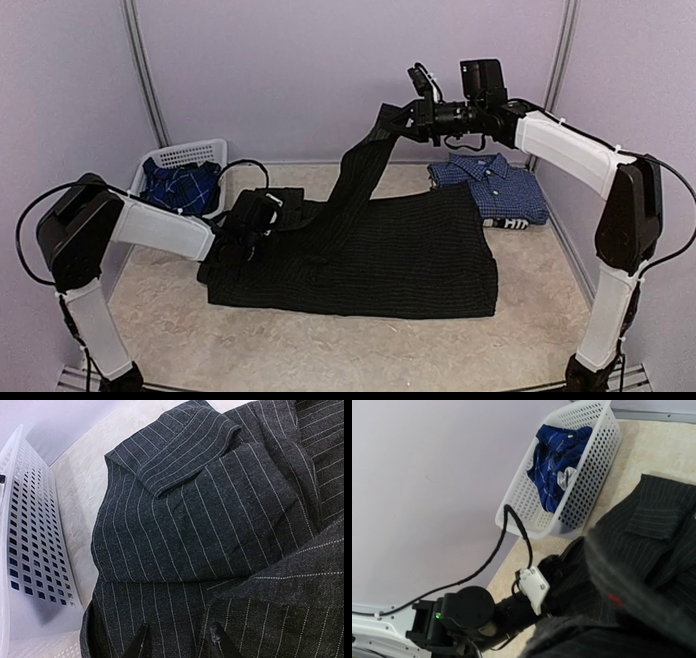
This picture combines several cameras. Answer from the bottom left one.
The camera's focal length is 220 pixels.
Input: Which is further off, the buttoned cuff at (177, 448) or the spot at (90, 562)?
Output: spot at (90, 562)
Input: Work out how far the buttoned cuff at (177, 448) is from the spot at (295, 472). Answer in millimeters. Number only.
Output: 101
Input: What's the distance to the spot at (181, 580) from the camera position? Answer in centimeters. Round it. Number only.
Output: 15
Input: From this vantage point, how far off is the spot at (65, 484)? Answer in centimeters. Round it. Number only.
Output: 30
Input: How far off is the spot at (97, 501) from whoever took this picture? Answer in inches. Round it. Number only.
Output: 10
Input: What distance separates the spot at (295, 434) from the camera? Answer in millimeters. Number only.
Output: 136
